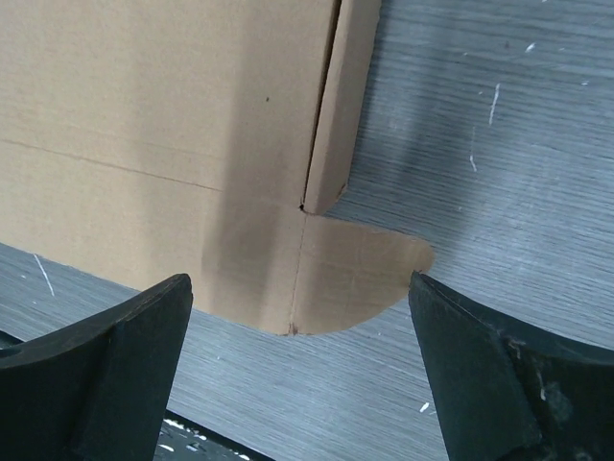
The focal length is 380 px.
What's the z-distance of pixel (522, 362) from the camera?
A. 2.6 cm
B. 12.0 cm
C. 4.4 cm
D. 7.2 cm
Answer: D. 7.2 cm
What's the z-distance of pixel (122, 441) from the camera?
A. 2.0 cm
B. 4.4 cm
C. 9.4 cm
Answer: C. 9.4 cm
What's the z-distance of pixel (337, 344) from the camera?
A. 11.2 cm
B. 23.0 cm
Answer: B. 23.0 cm
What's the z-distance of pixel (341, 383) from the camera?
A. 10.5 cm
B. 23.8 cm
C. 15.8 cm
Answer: B. 23.8 cm
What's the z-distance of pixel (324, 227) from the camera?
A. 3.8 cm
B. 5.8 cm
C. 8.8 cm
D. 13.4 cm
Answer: D. 13.4 cm
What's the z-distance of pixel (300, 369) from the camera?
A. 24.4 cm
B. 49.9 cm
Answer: A. 24.4 cm
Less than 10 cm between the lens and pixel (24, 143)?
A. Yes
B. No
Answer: B. No
